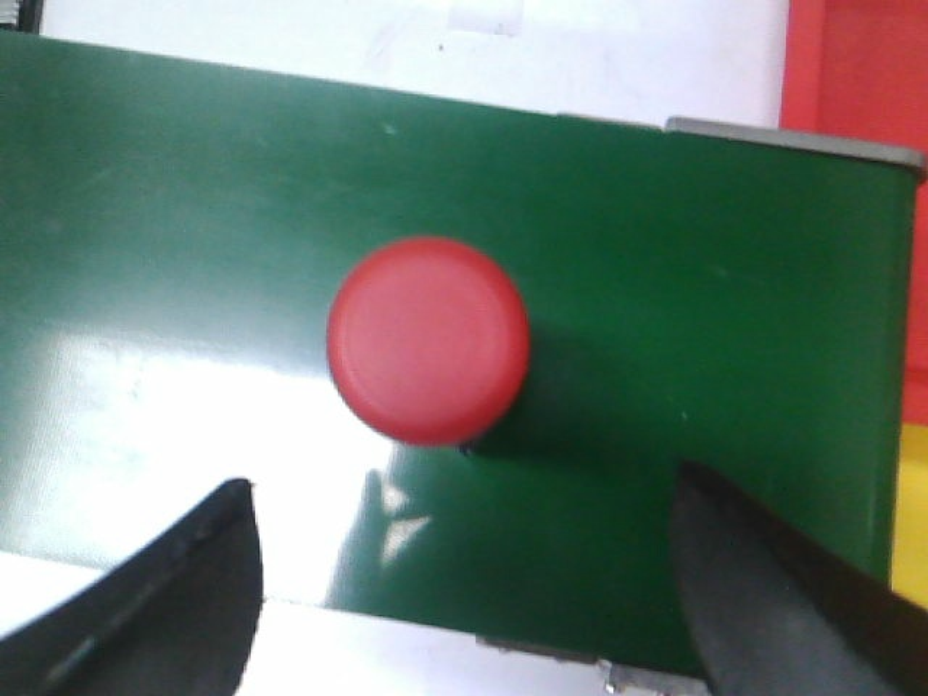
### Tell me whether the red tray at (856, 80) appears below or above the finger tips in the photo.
In the photo, the red tray at (856, 80) is above the finger tips.

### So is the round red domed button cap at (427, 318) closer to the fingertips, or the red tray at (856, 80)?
It's the round red domed button cap.

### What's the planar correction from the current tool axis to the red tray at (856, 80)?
The in-plane displacement from the gripper axis to the red tray at (856, 80) amounts to 15.4 cm to the right and 6.4 cm up.

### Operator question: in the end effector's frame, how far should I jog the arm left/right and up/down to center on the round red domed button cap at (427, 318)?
Go 0.8 cm to the left and 3.1 cm up.

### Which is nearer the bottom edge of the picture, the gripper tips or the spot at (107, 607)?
The spot at (107, 607) is nearer the bottom of the picture than the gripper tips.

